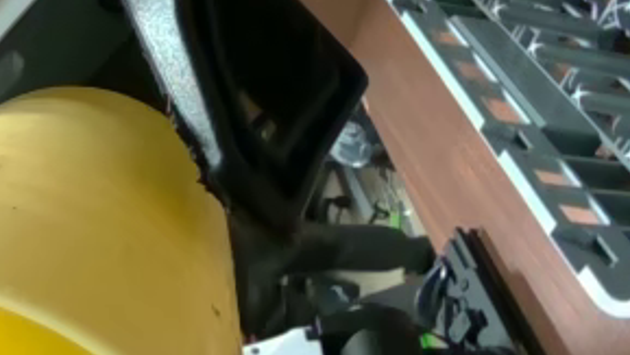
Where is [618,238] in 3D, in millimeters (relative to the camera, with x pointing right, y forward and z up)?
(154, 382, -31)

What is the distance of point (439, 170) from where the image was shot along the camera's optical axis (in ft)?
2.233

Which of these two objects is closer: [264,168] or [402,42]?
[264,168]

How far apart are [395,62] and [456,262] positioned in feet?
0.898

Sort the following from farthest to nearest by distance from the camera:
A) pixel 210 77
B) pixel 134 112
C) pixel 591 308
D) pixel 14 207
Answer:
pixel 591 308, pixel 134 112, pixel 210 77, pixel 14 207

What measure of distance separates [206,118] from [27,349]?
0.203ft

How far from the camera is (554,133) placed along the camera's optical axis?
46.3 centimetres

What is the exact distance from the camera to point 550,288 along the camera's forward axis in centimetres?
52.4

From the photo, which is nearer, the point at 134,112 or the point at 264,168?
the point at 264,168

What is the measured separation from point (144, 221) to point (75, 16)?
0.223 ft

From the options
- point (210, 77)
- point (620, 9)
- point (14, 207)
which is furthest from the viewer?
point (620, 9)

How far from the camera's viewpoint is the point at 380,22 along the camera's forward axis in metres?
0.847

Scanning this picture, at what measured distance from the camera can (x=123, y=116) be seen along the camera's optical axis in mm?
141

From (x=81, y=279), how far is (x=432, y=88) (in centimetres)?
65.7

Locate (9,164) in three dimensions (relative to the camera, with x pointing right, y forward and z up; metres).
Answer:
(-0.043, 0.097, 0.002)

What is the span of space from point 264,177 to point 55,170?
0.108 ft

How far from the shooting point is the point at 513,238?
57.0cm

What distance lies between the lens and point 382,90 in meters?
0.818

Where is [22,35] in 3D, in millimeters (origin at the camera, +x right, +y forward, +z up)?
(-64, 147, 31)

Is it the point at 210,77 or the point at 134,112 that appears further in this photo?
the point at 134,112

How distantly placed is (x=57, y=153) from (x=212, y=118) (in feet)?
0.082

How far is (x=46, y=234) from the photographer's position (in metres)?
0.082

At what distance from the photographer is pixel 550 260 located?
0.527 meters
